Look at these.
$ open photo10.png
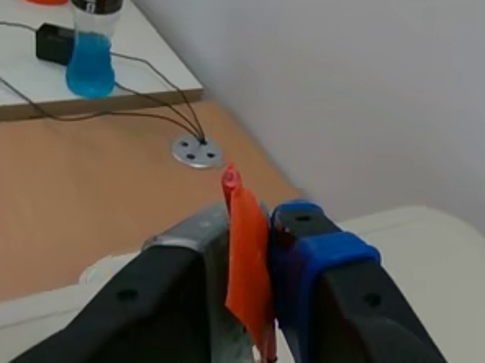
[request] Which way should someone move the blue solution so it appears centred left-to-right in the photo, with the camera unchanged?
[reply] right
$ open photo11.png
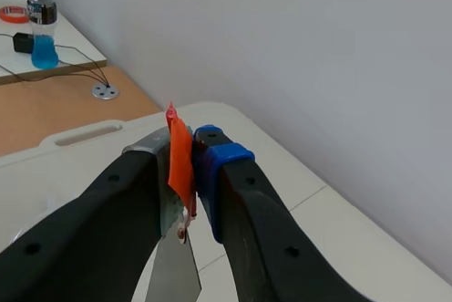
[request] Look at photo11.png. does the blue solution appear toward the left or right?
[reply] left
